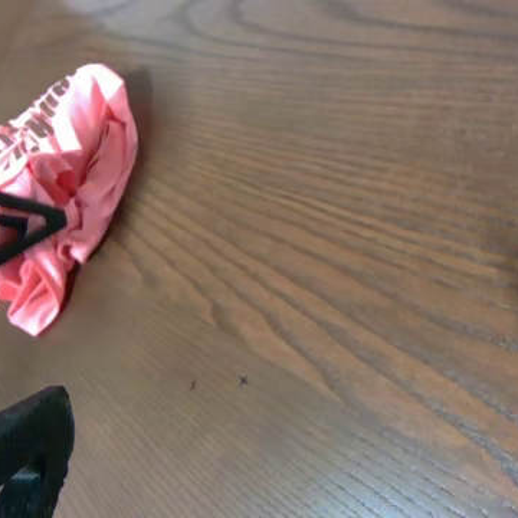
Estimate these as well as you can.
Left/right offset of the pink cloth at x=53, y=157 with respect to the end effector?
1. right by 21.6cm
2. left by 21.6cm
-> 2
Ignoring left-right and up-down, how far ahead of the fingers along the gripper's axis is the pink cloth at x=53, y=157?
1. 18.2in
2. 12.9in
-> 2
